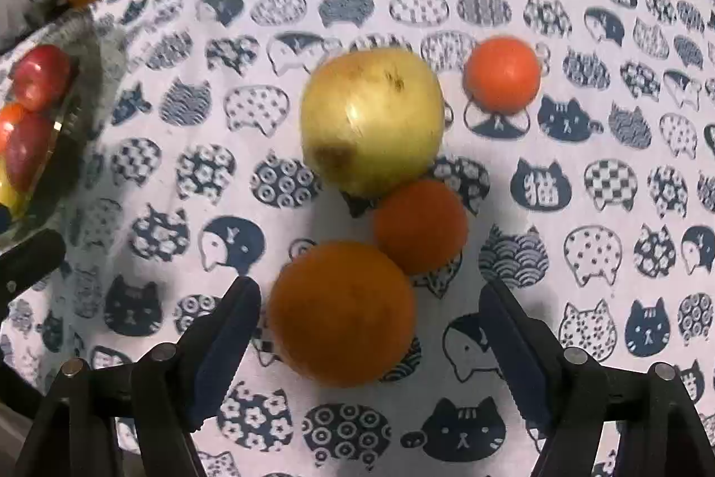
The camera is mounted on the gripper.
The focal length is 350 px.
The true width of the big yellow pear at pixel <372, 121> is 6.4 centimeters.
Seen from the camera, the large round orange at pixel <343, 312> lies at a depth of 11.5 centimeters.
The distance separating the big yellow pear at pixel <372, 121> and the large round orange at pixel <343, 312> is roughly 7.3 centimeters.
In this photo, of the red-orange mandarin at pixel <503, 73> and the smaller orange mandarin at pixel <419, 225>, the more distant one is the red-orange mandarin.
